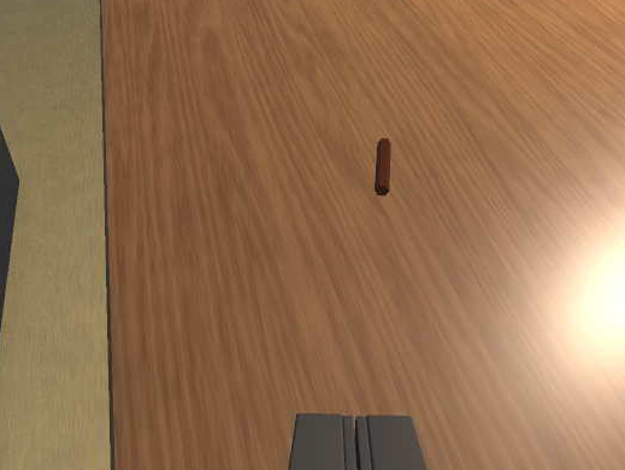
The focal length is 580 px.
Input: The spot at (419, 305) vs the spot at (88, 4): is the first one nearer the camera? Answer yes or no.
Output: yes
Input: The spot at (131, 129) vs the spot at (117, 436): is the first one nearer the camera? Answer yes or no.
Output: no
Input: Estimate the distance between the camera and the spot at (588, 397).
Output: about 26.9 centimeters
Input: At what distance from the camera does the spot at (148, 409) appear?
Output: about 24.8 centimeters
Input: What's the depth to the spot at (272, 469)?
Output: about 23.4 centimeters
